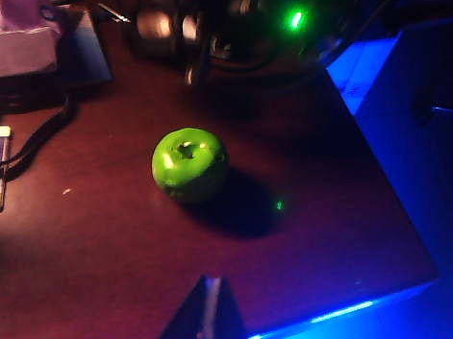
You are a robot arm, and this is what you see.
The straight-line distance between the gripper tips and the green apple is 35.9 centimetres.
